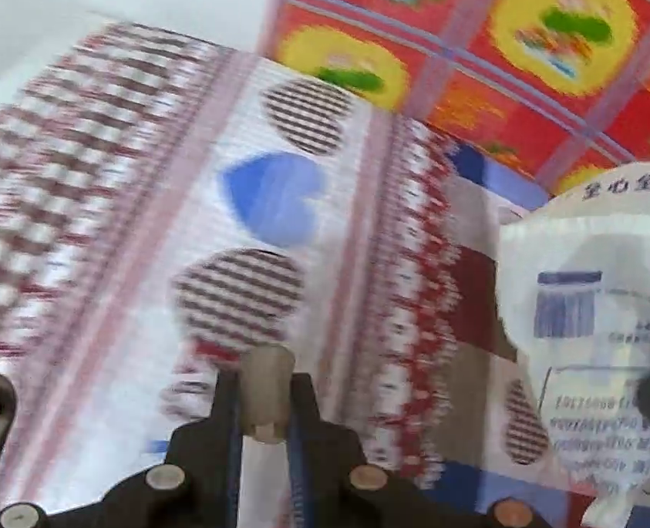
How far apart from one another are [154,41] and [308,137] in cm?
16.8

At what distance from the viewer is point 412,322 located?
11.60 inches

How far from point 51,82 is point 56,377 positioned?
0.803 ft

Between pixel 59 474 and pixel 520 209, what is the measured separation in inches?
15.51

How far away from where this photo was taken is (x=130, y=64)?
344mm

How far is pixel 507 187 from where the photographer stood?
0.41 metres

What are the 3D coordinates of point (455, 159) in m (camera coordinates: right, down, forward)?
(0.115, -0.090, 0.400)

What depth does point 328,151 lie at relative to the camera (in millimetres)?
358

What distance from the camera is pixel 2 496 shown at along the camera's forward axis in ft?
0.54

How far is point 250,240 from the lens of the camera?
11.43 inches

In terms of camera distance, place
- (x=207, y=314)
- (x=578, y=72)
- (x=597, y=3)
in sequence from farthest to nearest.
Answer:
(x=578, y=72)
(x=597, y=3)
(x=207, y=314)

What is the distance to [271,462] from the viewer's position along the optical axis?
8.69 inches

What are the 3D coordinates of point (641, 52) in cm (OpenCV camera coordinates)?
(27.0, -17.0, 30.3)

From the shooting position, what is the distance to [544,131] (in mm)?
394

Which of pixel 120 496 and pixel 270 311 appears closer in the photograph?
pixel 120 496

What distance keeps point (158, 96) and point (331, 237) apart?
0.570ft

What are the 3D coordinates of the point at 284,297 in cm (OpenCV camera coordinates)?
(-2.4, 2.0, 27.6)

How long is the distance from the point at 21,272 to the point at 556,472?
35.3 cm

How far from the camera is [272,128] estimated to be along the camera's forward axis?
35.2 centimetres

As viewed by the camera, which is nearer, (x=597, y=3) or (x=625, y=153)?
(x=597, y=3)

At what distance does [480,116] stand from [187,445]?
394 mm

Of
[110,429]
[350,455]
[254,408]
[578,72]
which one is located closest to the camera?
[350,455]
